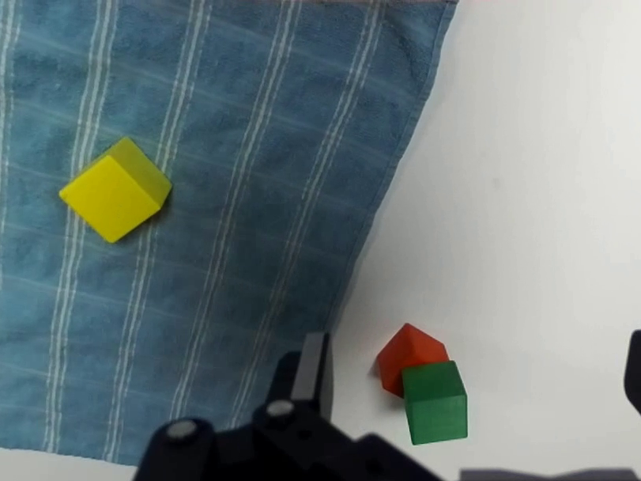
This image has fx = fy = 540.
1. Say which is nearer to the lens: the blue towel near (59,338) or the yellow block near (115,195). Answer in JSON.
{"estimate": "yellow block"}
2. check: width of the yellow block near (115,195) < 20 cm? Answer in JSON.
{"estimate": true}
